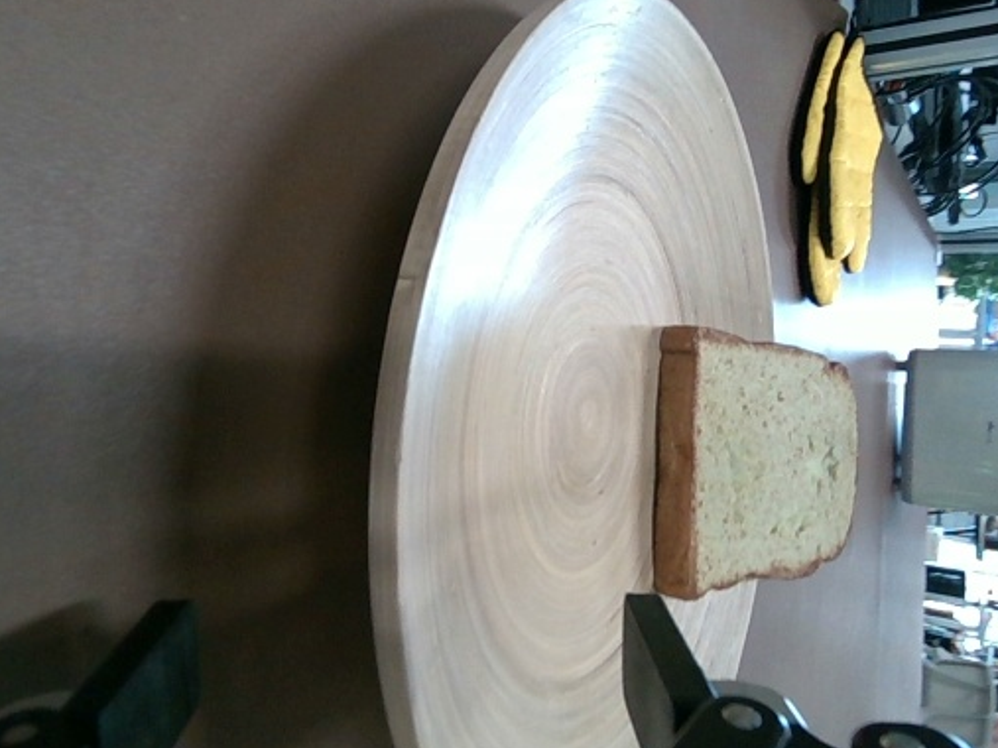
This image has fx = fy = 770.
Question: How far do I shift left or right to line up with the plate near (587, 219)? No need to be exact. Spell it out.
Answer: Right by six centimetres.

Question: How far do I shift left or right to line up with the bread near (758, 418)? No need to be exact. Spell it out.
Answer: Right by fifteen centimetres.

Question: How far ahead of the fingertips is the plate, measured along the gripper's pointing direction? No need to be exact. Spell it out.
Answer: Twelve centimetres.

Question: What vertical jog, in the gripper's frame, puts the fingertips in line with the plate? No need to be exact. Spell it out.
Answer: Up by nine centimetres.

